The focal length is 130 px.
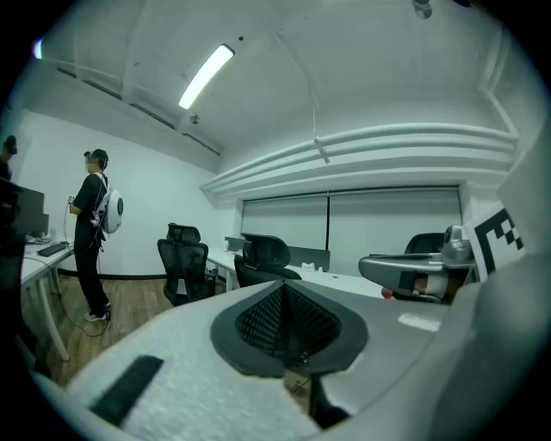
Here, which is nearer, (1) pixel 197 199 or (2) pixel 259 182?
(2) pixel 259 182

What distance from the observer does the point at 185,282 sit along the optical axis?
3.366ft

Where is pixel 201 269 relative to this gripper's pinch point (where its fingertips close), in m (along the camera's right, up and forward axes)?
(-0.761, -0.434, 1.003)

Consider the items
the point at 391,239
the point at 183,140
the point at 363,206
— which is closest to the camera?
the point at 391,239

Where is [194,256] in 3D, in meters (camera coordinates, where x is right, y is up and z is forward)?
(-0.788, -0.347, 1.069)

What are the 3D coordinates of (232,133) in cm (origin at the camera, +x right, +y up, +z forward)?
(-103.5, 190.5, 250.9)

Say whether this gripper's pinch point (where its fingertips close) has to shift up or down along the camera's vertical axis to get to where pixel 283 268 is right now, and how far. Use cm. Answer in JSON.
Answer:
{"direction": "down", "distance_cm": 17.5}

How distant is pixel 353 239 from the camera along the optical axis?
1.46 meters

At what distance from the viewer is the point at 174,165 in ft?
6.97

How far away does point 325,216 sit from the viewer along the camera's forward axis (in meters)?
1.70

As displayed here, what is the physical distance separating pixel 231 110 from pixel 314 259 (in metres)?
2.81

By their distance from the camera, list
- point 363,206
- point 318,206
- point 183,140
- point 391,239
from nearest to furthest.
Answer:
1. point 391,239
2. point 363,206
3. point 318,206
4. point 183,140

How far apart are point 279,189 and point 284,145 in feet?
2.49

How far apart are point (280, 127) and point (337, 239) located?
2.14 m

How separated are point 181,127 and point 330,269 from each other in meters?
3.78

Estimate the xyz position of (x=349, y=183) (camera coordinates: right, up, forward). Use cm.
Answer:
(84.8, 42.0, 140.4)

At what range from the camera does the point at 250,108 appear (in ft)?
6.06

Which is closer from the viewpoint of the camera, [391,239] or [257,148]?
[391,239]

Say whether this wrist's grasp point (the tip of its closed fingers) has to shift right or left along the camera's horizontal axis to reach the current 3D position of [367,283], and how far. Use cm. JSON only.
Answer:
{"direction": "right", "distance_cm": 77.2}

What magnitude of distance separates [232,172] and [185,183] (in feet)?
4.42

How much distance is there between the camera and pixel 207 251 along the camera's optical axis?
44.05 inches

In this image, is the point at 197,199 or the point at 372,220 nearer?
the point at 372,220

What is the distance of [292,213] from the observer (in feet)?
6.53

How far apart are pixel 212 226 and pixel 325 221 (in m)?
2.44

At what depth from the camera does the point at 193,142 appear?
2.46 metres

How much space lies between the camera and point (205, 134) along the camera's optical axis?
2.52 metres

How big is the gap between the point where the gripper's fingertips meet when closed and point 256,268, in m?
0.56
